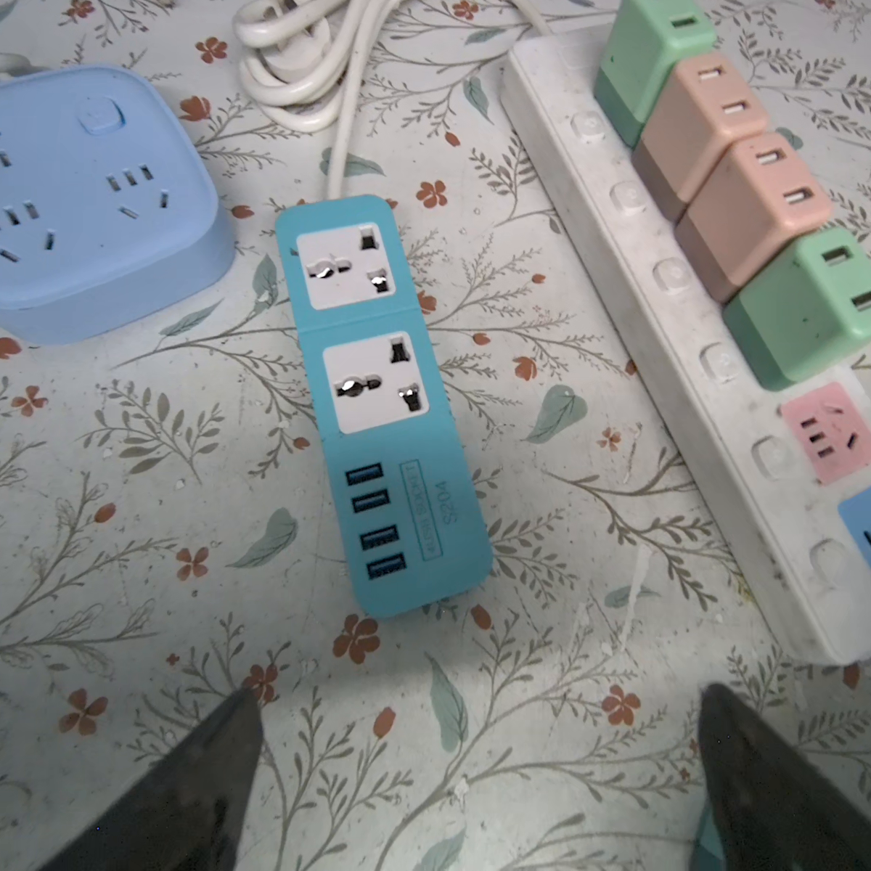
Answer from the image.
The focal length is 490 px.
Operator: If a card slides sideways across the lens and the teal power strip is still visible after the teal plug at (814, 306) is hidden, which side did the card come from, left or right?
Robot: right
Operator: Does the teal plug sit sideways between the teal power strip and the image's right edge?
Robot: yes
